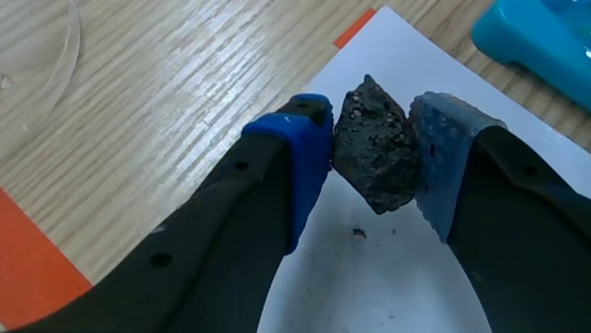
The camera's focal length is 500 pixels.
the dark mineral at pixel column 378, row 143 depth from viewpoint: 0.127 metres
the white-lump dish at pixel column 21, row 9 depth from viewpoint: 0.160 metres
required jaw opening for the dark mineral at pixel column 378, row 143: 0.029 metres
